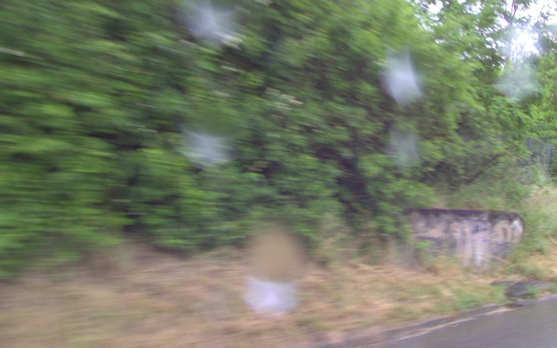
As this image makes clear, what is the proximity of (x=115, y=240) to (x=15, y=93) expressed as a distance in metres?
1.34

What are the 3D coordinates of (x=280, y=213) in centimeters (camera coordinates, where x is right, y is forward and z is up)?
(4, 563, -45)

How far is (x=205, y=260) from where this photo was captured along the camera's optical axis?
4928mm

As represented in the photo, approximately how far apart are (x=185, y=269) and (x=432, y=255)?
4.27m

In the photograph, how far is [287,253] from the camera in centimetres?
567

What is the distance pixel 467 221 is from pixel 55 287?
6679 millimetres

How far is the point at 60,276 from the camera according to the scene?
4151 mm

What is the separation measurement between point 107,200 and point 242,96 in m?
1.91

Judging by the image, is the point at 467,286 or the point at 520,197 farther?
the point at 520,197

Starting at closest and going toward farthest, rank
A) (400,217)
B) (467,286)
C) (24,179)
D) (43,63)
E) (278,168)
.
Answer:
(43,63) < (24,179) < (278,168) < (467,286) < (400,217)

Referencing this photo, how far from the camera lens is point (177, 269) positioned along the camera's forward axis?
4.77 metres

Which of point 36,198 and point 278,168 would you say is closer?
point 36,198

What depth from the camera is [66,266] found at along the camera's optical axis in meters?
4.23

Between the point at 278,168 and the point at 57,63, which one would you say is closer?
the point at 57,63

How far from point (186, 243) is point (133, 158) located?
0.93 m

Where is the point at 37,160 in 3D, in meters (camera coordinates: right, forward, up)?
(-1.94, 4.16, 0.10)

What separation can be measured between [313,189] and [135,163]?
224 centimetres

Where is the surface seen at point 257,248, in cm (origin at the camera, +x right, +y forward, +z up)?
(-22, 536, -80)

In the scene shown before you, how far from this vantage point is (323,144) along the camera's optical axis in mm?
6312

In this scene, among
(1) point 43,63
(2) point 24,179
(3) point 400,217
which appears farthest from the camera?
(3) point 400,217

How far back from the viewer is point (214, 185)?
16.8 ft

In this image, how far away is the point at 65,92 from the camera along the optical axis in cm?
409

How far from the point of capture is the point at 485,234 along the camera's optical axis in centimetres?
871
